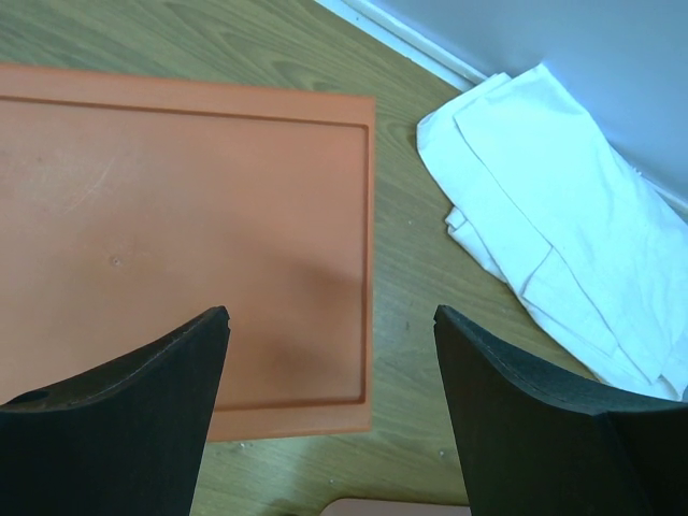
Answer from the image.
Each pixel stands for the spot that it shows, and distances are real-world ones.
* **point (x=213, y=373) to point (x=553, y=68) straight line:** 35.7 cm
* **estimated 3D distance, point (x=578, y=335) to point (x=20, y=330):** 40.1 cm
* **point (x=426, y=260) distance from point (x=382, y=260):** 4.0 cm
